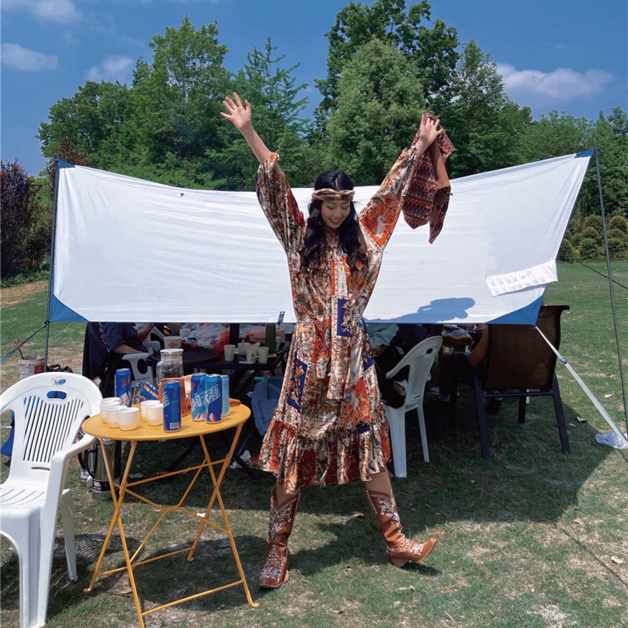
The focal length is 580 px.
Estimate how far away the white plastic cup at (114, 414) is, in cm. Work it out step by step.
Endpoints: (116, 404), (116, 427)
Real size ~ 9.6 cm
Apparent size = 427 - 404 = 23 px
Distance = focal length * real size / apparent size = 580 * 9.6 / 23 = 242.1 cm
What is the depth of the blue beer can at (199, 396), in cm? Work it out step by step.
Endpoints: (198, 372), (197, 420)
Real size ~ 20.4 cm
Apparent size = sqrt((198 - 197)**2 + (420 - 372)**2) = 48 px
Distance = focal length * real size / apparent size = 580 * 20.4 / 48 = 246.5 cm
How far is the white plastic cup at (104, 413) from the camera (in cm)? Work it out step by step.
Endpoints: (119, 397), (102, 420)
Real size ~ 12.1 cm
Apparent size = sqrt((119 - 102)**2 + (420 - 397)**2) = 29 px
Distance = focal length * real size / apparent size = 580 * 12.1 / 29 = 242.0 cm
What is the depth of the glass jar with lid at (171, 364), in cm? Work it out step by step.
Endpoints: (160, 350), (160, 383)
Real size ~ 15.6 cm
Apparent size = 383 - 350 = 33 px
Distance = focal length * real size / apparent size = 580 * 15.6 / 33 = 274.2 cm
